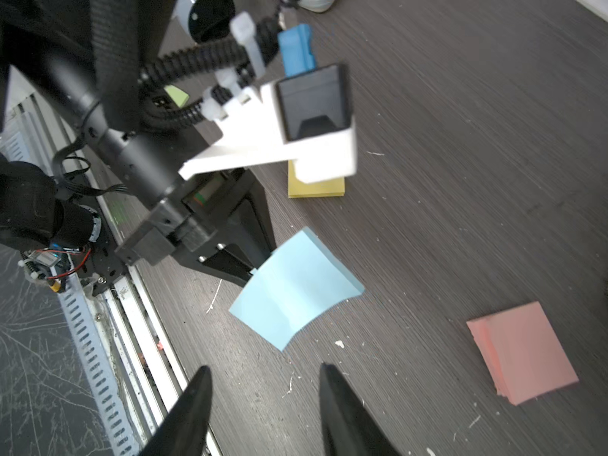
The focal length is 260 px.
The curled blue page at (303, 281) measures 4.5 cm across.
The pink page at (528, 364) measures 7.8 cm across.
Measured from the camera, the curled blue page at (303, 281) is 15.8 cm away.
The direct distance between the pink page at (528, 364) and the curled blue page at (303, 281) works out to 28.8 cm.
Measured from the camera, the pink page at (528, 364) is 26.4 cm away.
